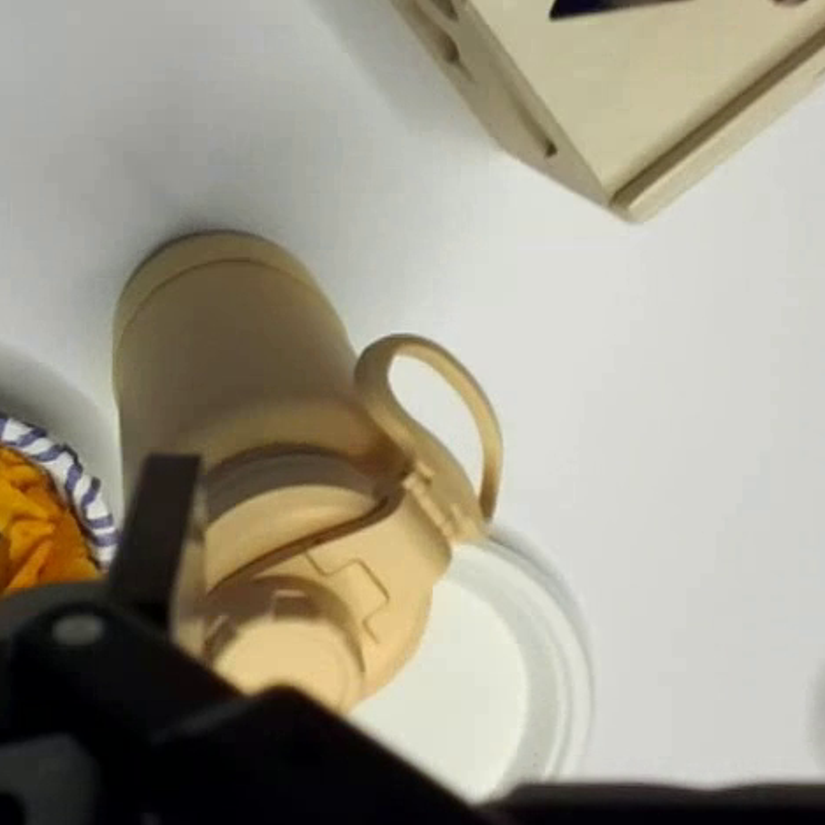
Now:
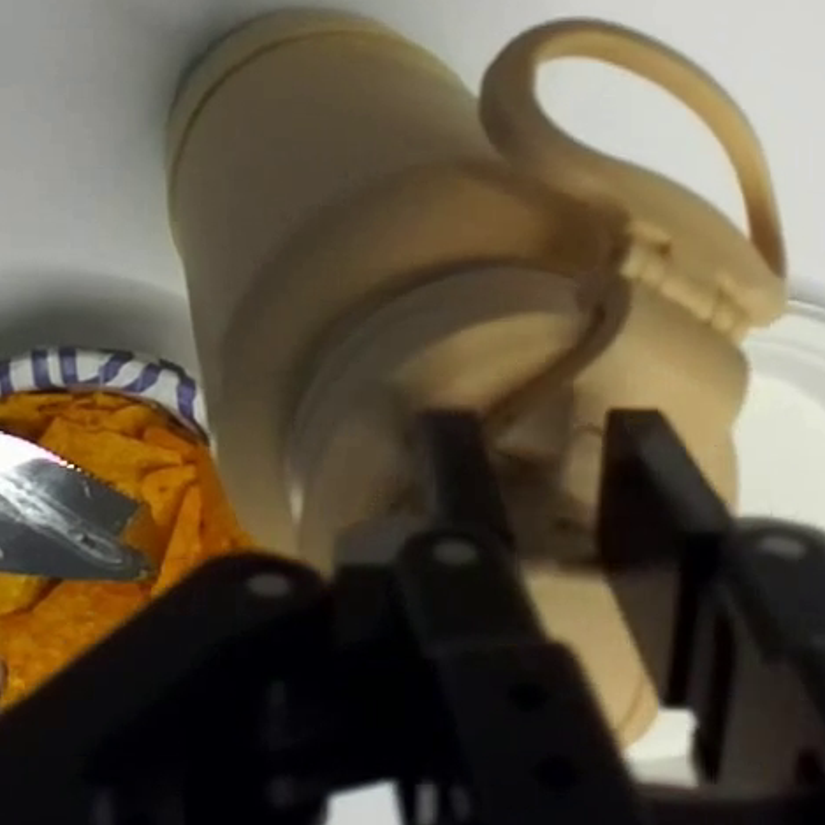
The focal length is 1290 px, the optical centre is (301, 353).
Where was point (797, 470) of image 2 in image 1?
[478, 673]
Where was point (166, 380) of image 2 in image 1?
[63, 460]
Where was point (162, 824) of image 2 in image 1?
on the gripper
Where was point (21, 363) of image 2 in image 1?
out of view
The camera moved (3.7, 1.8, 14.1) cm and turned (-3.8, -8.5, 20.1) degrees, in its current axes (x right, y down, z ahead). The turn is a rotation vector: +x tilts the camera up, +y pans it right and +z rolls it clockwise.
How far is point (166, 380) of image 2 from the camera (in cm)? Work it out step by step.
In image 1: (63, 460)
Lens distortion: small
With the camera's turn undone = (63, 460) rotated by (3.8, 8.5, -20.1) degrees = (289, 416)
Parallax in x = 289 - 166 = 123 px
Pixels from centre = 289 - 301 = -12 px
Depth = (focal length * move right - pixels from centre * move ahead) / parallax = (1290 * 3.7 - (-12) * 14.1) / 123 = (4773 - (-169.2)) / 123 = 4942.2 / 123 = 40.2 cm
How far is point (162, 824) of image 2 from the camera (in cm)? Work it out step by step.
In image 1: it moves with the camera, so can't triangulate
Depth by eye ≈ 10.4 cm
